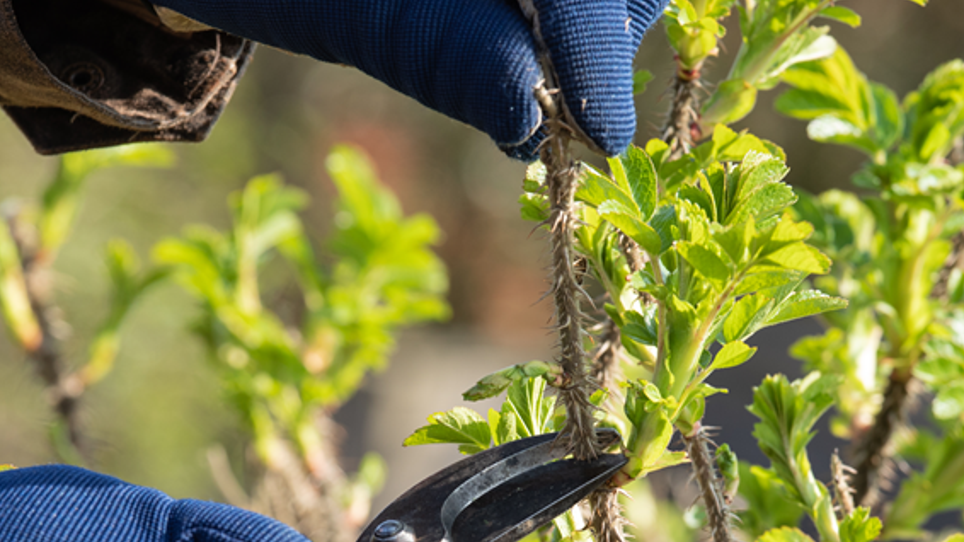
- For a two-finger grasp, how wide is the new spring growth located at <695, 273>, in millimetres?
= 73
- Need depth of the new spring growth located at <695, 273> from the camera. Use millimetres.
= 458
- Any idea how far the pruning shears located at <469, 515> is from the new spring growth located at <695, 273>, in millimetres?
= 103
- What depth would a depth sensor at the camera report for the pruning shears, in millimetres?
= 507
